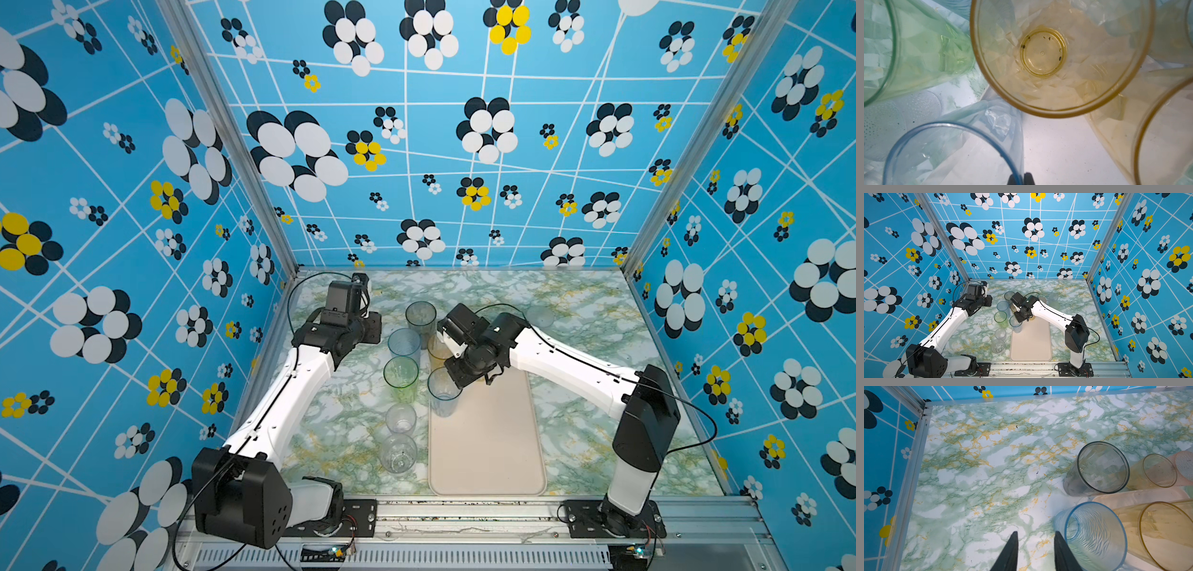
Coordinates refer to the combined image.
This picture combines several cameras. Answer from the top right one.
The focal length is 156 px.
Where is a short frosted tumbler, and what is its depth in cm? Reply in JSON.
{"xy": [878, 126], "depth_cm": 16.6}
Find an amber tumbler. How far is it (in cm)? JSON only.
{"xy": [1061, 36], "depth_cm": 20.0}
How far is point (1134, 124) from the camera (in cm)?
8.1
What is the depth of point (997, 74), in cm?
8.5
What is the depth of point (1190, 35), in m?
0.123
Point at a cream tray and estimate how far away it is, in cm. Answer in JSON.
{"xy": [1061, 151], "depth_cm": 22.3}
